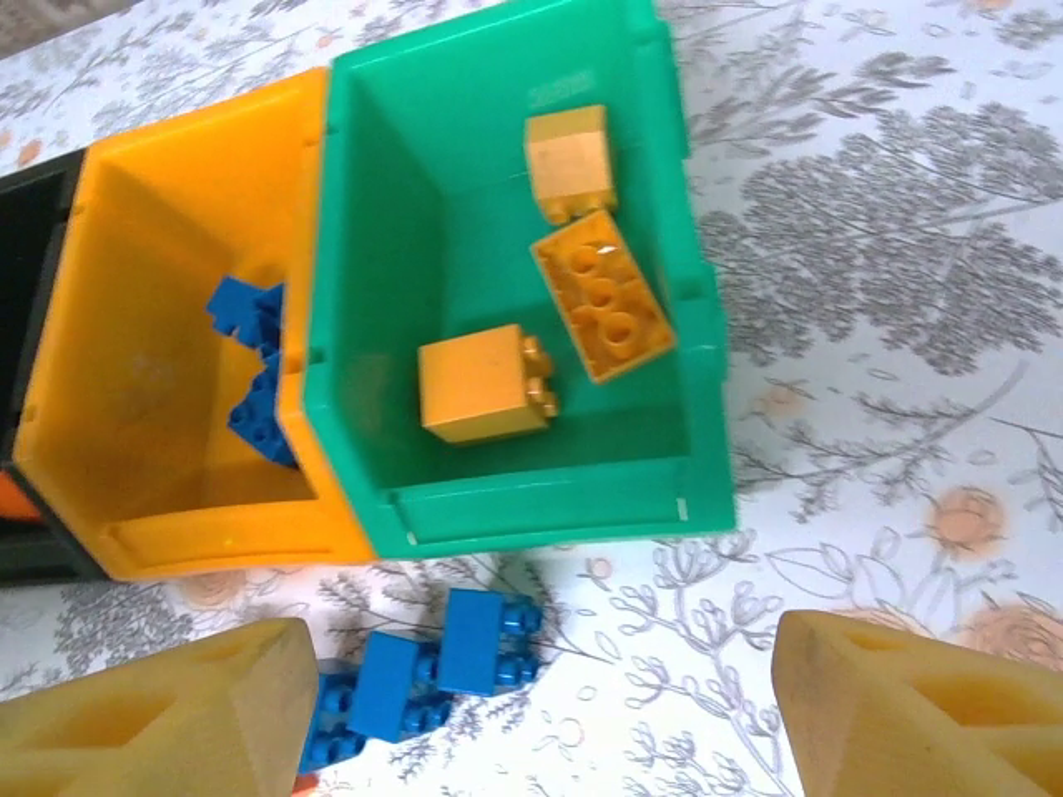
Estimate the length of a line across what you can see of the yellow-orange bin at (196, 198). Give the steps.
Physical size ≈ 18.0 cm
Opposite edges: (156, 125), (200, 571)
Size in pixels = √((200 - 156)² + (571 - 125)²) = 448 px
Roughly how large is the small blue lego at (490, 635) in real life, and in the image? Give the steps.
Physical size ≈ 3.1 cm
Opposite edges: (485, 694), (495, 592)
Size in pixels = √((495 - 485)² + (694 - 592)²) = 102 px
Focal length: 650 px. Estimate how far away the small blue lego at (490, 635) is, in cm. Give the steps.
Depth = focal length × physical size / size in pixels = 650 × 3.1 / 102 = 19.8 cm
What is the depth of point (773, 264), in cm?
24.5
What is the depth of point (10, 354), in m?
0.339
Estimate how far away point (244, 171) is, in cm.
27.9
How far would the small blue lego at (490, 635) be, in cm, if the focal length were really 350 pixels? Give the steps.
Depth = focal length × physical size / size in pixels = 350 × 3.1 / 102 = 10.6 cm
